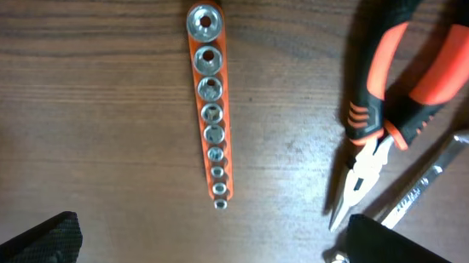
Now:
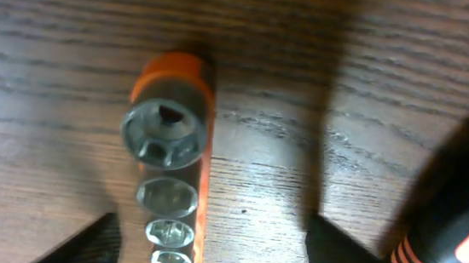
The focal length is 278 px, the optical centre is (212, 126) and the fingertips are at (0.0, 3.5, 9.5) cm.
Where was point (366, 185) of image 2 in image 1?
[317, 69]
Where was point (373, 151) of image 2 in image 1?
[313, 44]
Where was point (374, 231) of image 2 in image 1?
[334, 105]
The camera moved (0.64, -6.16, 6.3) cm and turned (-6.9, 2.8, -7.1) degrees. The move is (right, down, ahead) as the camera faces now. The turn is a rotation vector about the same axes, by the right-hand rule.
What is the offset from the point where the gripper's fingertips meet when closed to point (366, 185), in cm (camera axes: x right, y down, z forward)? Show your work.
In image 1: (317, 69)
Lens distortion: small
Without the rotation = (317, 69) rotated by (6.9, -2.8, 7.1) degrees = (313, 47)
Shift in y = 47 - 185 = -138 px
Pixels from centre = 47 - 126 = -79 px
Depth = (focal length * move down - pixels from centre * move ahead) / shift = (278 * (-6.16) - (-79) * 6.3) / (-138) = (-1712.48 - (-497.7)) / (-138) = -1214.78 / (-138) = 8.8 cm
Right of the camera = (x - centre x) * depth / focal length = (366 - 212) * 8.8 / 278 = 4.9 cm
Down from the camera = (y - centre y) * depth / focal length = (185 - 126) * 8.8 / 278 = 1.9 cm
From the fingertips = (right, down, depth) - fingertips = (4.9, 1.9, 8.8) - (0.0, 3.5, 9.5) = (4.9, -1.6, -0.7) cm
Is that point where the fingertips would close? maybe
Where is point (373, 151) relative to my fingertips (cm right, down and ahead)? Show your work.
In image 1: (313, 44)
Lens distortion: small
Without the rotation = (313, 44) rotated by (6.9, -2.8, 7.1) degrees = (313, 21)
Shift in y = 21 - 151 = -130 px
Pixels from centre = 21 - 126 = -105 px
Depth = (focal length * move down - pixels from centre * move ahead) / shift = (278 * (-6.16) - (-105) * 6.3) / (-130) = (-1712.48 - (-661.5)) / (-130) = -1050.98 / (-130) = 8.1 cm
Right of the camera = (x - centre x) * depth / focal length = (373 - 212) * 8.1 / 278 = 4.7 cm
Down from the camera = (y - centre y) * depth / focal length = (151 - 126) * 8.1 / 278 = 0.7 cm
From the fingertips = (right, down, depth) - fingertips = (4.7, 0.7, 8.1) - (0.0, 3.5, 9.5) = (4.7, -2.8, -1.4) cm
Is that point where the fingertips would close? no
